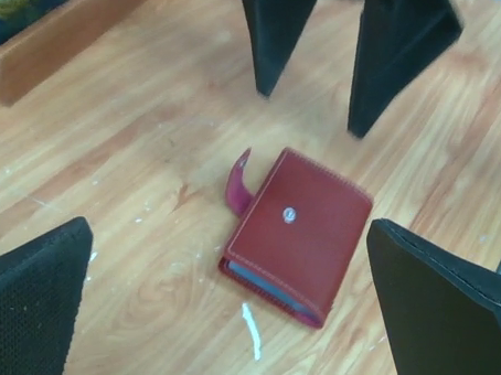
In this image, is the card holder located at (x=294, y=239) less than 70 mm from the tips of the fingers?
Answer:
no
